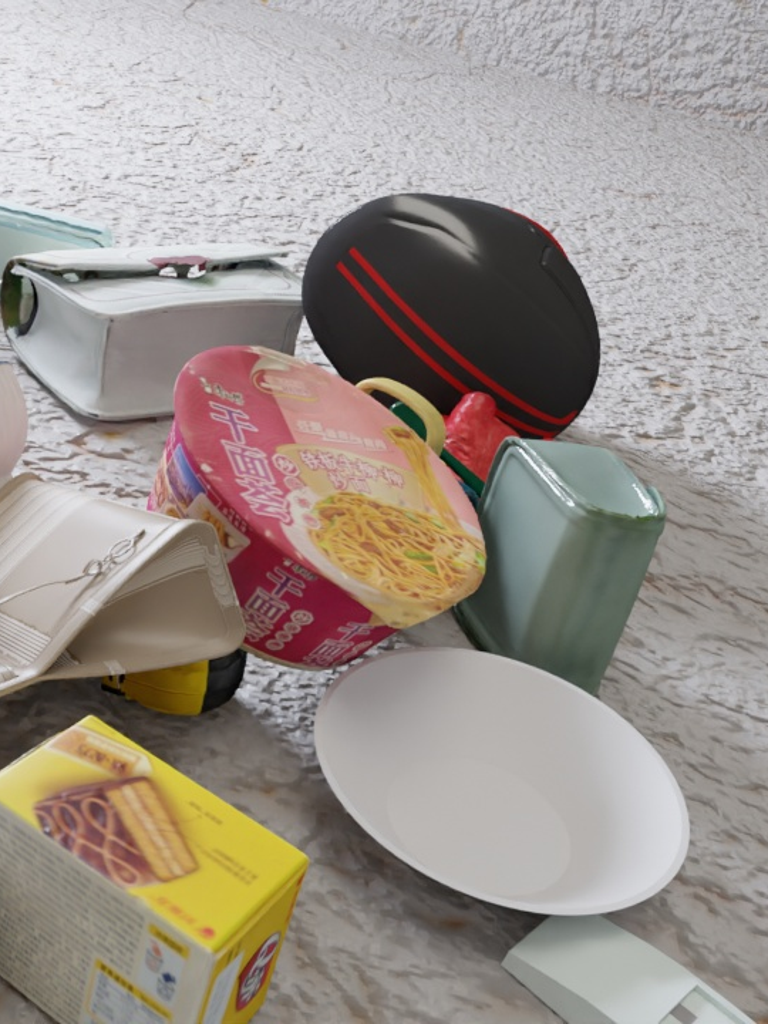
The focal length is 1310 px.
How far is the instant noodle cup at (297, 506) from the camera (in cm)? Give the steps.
Edges: (148, 506), (473, 506)
Real span ≈ 16.3 cm
Apparent span = 473 - 148 = 325 px
Depth = focal length × real span / apparent span = 1310 × 16.3 / 325 = 65.7 cm
